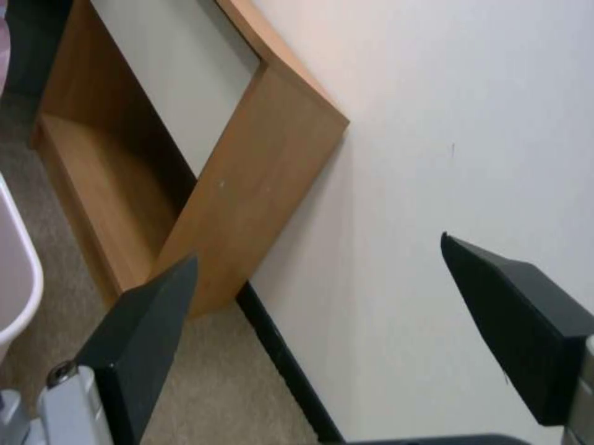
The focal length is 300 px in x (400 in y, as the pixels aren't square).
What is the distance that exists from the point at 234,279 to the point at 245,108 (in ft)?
1.331

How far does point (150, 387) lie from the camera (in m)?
0.088

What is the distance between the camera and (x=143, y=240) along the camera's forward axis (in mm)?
595

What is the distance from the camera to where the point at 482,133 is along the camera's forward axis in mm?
550

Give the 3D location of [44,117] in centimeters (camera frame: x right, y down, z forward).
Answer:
(-50.3, -16.0, 59.6)

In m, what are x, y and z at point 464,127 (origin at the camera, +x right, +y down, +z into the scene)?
(0.315, -0.136, 0.563)

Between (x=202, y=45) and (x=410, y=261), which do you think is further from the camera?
(x=410, y=261)

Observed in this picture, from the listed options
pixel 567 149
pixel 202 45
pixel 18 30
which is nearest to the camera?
pixel 202 45

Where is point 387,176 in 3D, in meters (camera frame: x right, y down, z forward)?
(0.188, -0.074, 0.628)

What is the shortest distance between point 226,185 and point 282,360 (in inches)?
17.25

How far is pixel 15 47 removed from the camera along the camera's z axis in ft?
2.027

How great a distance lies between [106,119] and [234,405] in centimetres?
56.2

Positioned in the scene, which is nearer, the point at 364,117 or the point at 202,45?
the point at 202,45

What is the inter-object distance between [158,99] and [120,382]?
44.0cm

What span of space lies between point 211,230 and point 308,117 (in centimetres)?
21.3

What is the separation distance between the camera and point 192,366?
0.609m

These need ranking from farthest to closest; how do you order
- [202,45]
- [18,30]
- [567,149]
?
[18,30] → [567,149] → [202,45]

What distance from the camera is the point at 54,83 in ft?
1.885

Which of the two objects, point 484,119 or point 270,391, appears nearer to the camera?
point 484,119

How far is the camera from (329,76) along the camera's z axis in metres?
0.674

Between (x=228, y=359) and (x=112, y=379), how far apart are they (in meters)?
0.654

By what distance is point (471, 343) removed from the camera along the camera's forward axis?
1.869 feet

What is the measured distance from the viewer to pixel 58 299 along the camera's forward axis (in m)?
0.487
